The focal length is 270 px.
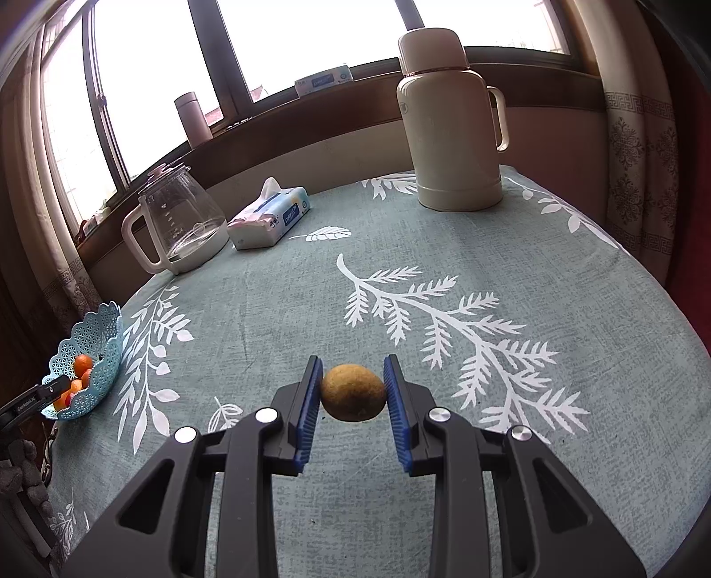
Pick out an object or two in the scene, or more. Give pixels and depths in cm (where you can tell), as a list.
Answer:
- leaf-patterned tablecloth (400, 276): 24.3 cm
- brown kiwi (353, 392): 10.2 cm
- basket (96, 356)

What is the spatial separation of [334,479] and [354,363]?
0.082 m

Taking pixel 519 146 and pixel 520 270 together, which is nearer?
pixel 520 270

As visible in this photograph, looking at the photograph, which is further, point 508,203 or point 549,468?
point 508,203

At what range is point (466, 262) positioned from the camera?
23.1 centimetres

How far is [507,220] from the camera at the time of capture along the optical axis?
268 mm

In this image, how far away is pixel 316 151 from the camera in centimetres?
55.7

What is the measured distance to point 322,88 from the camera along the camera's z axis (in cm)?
46.9

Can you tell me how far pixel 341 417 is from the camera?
105 mm

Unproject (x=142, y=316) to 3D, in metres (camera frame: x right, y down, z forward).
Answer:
(-0.347, 0.038, 0.352)

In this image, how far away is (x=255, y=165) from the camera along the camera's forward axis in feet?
1.885

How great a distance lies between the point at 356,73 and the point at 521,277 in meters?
0.652

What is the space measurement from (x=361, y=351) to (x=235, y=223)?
32.5 cm

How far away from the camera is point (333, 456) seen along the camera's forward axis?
0.135m

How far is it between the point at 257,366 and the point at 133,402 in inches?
6.60

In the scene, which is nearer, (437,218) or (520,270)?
(520,270)

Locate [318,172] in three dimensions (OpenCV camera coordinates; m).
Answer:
(-0.079, -0.278, 0.584)

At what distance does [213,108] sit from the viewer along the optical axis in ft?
1.971
